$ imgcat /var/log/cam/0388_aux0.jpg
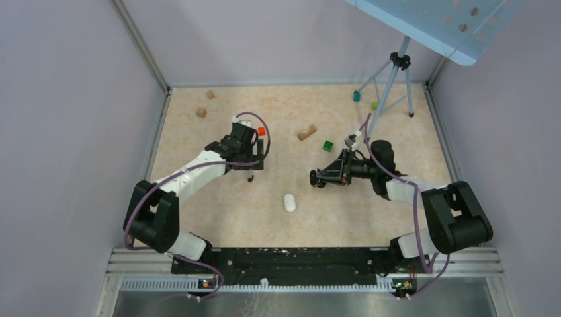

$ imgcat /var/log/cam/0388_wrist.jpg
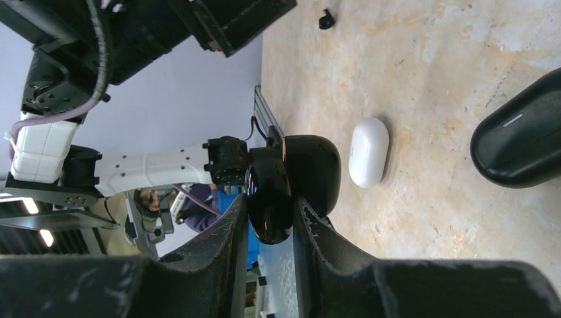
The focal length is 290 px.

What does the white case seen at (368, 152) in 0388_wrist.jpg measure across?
3 cm.
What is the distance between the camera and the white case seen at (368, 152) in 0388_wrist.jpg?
25 cm.
